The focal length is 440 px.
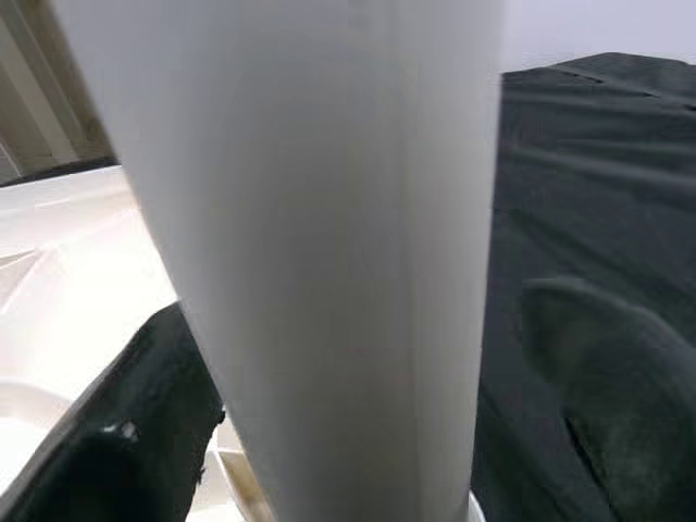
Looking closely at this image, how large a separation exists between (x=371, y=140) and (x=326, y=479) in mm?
50

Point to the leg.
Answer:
(326, 238)

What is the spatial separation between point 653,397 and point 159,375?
7.3cm

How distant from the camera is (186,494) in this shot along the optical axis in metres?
0.069

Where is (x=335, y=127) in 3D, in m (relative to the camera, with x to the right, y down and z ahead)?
(-0.001, -0.014, 0.047)

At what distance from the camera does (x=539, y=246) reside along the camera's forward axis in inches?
9.01

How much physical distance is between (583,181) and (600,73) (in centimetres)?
27.0

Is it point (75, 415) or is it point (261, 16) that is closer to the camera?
point (261, 16)

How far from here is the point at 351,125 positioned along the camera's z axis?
48 millimetres

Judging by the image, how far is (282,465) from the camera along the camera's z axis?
6.8 centimetres

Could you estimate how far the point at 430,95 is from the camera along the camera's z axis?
0.065m

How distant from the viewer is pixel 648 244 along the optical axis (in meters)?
0.214

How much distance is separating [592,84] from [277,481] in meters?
0.509

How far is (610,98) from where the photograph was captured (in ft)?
1.346

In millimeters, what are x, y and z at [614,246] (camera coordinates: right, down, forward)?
(134, -5, 218)

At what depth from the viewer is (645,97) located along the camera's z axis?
15.56 inches

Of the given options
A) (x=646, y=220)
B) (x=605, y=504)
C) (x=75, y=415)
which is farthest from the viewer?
(x=646, y=220)

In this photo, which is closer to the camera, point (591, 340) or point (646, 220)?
point (591, 340)
